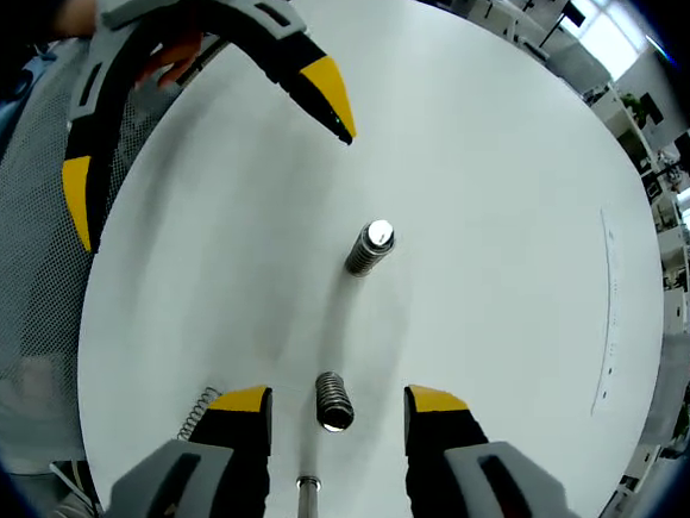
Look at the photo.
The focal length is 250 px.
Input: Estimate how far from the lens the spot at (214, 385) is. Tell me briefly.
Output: I'd say 13.3cm.
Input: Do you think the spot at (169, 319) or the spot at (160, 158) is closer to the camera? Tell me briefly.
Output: It looks like the spot at (169, 319) is nearer.
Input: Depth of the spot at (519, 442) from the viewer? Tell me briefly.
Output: It's about 14.0cm away.
